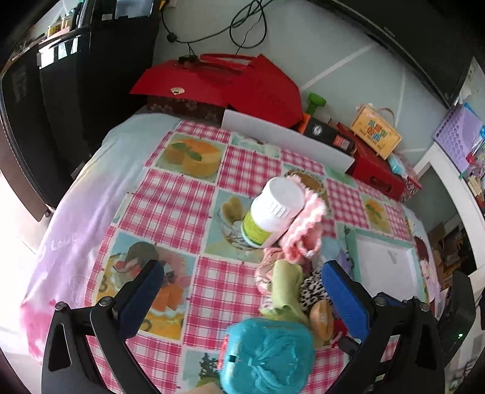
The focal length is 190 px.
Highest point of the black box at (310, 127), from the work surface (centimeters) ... 8.2
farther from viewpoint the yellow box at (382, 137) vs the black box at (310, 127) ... yellow box
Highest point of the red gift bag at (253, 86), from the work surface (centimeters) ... 14.1
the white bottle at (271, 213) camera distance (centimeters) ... 20.5
